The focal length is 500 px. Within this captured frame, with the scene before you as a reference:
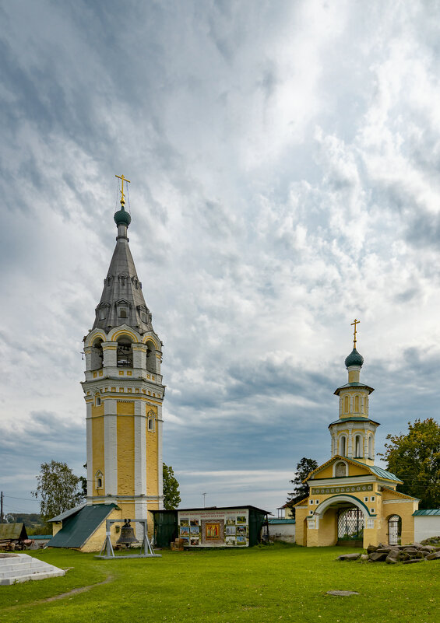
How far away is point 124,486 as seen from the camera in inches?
1342

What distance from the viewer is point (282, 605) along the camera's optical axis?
11781 mm

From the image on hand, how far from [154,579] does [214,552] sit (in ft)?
41.8

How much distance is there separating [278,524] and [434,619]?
81.1 feet

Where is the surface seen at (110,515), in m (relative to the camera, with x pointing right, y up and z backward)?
(-7.04, -13.08, -32.38)

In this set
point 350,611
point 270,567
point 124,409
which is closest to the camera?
point 350,611

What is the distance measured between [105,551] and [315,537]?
1258 cm

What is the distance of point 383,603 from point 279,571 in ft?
22.5

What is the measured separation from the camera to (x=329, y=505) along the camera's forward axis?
102 feet

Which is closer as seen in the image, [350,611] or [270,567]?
[350,611]

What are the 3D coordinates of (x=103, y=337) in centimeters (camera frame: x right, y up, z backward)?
(-839, -186, -3650)

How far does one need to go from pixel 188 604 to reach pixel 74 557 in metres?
16.7

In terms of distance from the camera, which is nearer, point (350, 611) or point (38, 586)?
point (350, 611)

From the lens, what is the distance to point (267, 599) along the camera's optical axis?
41.2ft

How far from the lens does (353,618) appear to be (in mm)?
10406

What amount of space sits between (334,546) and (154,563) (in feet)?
47.0

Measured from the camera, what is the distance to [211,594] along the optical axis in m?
13.3

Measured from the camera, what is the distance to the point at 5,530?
35.4 m

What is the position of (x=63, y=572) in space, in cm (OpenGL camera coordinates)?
(-535, -894, -1725)

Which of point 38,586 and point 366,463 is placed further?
point 366,463

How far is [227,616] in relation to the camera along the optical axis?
35.5 feet

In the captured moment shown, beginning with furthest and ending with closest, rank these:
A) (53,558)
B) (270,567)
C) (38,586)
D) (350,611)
(53,558) → (270,567) → (38,586) → (350,611)

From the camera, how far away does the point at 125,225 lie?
4141 centimetres
